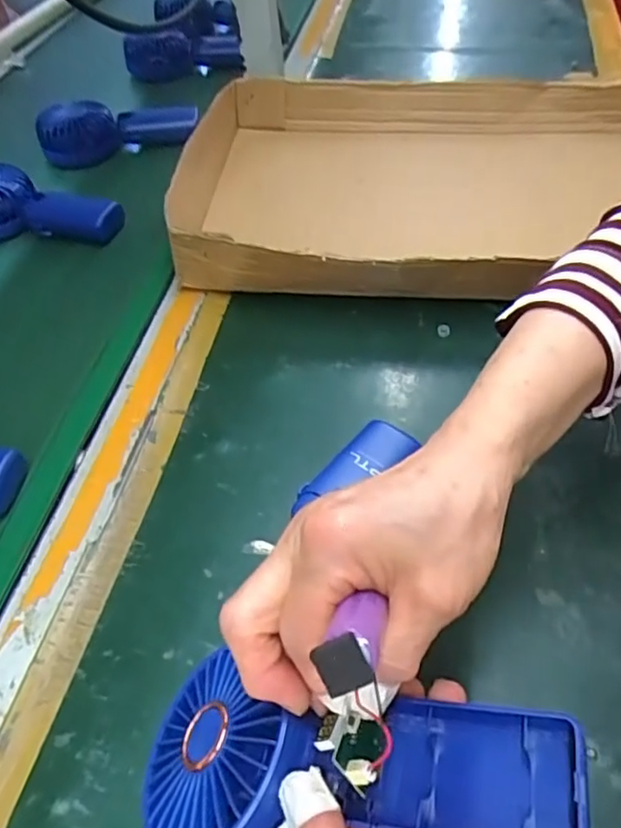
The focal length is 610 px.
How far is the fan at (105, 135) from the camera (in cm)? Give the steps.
Opposite edges: (38, 141), (198, 118)
Actual size ≈ 19.1 cm
Size in the image = √((198 - 38)² + (141 - 118)²) = 162 px
Depth = focal length × actual size / size in the image = 610 × 19.1 / 162 = 71.9 cm
